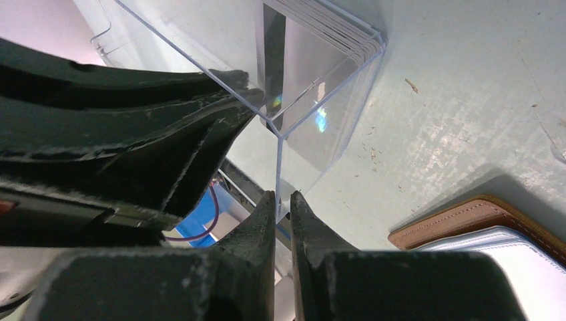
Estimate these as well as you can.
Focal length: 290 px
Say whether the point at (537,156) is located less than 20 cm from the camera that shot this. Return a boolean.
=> True
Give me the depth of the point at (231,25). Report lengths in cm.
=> Somewhere near 17.7 cm.
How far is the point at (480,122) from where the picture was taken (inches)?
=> Depth: 4.1 in.
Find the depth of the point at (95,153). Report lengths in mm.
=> Maybe 85 mm.
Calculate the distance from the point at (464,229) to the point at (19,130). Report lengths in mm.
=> 175 mm or so.
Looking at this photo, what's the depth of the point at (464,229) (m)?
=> The camera is 0.141 m from the point at (464,229).
